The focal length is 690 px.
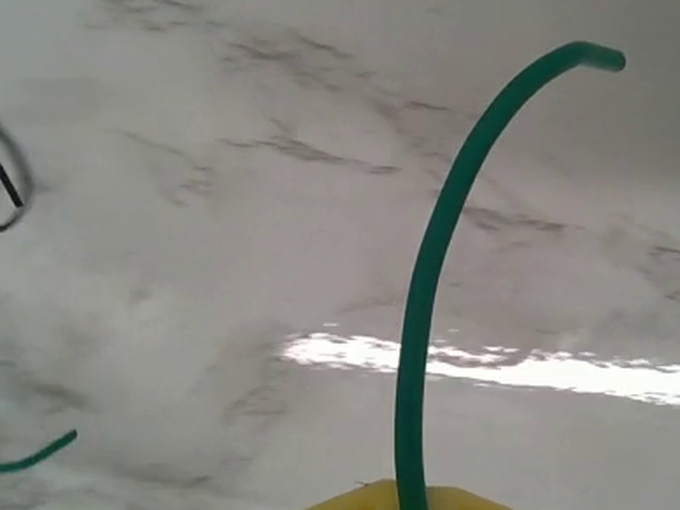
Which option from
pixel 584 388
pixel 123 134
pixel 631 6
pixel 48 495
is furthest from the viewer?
pixel 48 495

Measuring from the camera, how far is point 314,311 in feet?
0.590

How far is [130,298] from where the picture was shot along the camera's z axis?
0.205 meters

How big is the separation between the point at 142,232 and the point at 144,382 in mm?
48

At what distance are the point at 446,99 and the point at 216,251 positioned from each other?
75 millimetres

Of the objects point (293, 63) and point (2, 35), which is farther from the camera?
point (2, 35)

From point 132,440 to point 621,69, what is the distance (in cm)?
17.8

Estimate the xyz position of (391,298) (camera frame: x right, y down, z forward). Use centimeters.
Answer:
(1.3, 1.1, 16.9)

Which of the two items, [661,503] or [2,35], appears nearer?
[661,503]

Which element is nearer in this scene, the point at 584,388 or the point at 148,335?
the point at 584,388

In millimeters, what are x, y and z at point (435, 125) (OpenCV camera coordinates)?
(21, -29, 151)

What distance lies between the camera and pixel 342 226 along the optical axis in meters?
0.169

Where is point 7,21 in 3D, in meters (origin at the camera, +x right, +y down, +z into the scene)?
(-0.088, -0.062, 0.192)

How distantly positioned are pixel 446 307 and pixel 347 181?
0.038m

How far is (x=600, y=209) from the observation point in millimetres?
141

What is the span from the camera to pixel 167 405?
21.2 cm

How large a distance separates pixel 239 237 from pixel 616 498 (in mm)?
114

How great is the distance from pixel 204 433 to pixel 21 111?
0.105 meters

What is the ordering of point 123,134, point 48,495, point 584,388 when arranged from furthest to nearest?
point 48,495 > point 123,134 > point 584,388

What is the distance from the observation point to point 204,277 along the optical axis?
0.628ft

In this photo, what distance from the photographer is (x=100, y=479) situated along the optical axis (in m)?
0.236

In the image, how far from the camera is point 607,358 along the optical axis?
15.0 cm

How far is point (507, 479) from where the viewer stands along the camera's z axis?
6.72 inches
